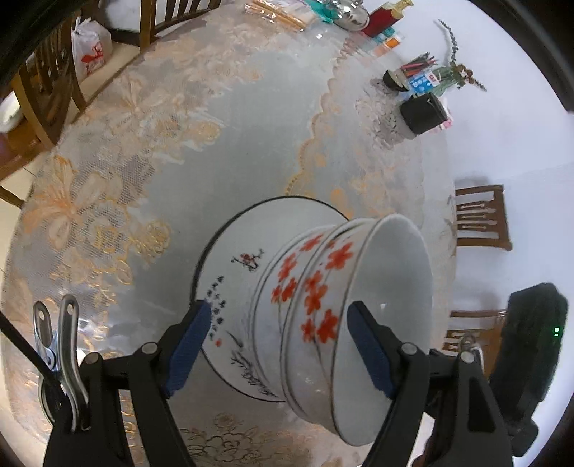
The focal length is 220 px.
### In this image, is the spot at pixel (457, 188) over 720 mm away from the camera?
yes

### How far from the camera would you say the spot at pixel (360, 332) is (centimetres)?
9.3 cm

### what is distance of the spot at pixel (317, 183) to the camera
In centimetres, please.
25.4 cm

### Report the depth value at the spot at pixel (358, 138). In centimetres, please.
30.5 cm

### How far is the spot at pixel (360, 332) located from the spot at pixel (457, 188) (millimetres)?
1598 mm

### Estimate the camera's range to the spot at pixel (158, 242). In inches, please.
6.6 in

